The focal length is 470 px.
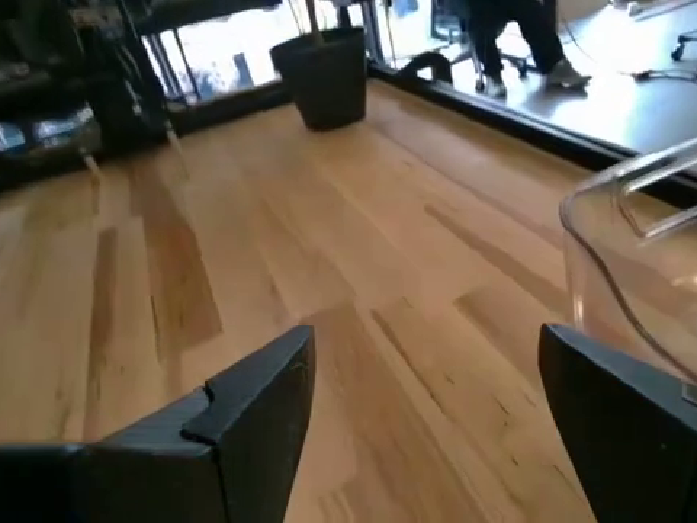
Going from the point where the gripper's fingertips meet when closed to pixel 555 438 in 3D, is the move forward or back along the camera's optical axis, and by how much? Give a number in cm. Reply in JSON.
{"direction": "forward", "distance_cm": 9.9}

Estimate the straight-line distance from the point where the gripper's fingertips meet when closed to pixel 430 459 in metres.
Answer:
0.130

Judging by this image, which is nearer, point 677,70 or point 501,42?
point 677,70

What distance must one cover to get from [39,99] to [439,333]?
2.112 ft

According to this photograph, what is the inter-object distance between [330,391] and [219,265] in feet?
0.570

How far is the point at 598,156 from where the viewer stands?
37.5cm

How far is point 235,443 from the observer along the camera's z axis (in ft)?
0.208

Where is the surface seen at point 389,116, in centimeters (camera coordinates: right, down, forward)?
(5.2, -17.9, 58.2)

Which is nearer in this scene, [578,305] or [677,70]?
[578,305]

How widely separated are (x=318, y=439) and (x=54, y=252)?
36.8cm

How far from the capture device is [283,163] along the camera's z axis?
0.530 m

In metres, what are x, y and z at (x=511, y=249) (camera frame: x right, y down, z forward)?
(0.115, -0.009, 0.323)

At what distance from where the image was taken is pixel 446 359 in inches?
10.16

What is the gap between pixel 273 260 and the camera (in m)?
0.376

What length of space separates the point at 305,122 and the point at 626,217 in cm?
39.8

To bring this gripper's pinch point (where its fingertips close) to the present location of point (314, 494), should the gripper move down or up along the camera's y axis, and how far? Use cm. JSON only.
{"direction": "down", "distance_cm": 8.7}

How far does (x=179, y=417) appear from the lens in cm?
6.4

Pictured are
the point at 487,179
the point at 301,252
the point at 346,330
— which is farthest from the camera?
the point at 487,179

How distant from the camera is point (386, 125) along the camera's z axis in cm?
56.1

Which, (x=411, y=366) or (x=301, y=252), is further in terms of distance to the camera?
(x=301, y=252)

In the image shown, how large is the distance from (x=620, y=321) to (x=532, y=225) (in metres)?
0.108

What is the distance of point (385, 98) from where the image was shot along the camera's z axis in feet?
2.125

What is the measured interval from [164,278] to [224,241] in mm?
58

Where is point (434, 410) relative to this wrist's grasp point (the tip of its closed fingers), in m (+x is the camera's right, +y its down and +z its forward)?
(0.024, 0.056, 0.127)

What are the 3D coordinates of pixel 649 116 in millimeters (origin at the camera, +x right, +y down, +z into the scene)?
(1418, -682, 2094)

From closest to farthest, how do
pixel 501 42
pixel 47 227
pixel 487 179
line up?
pixel 487 179 < pixel 47 227 < pixel 501 42

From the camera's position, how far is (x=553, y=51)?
2.600 m
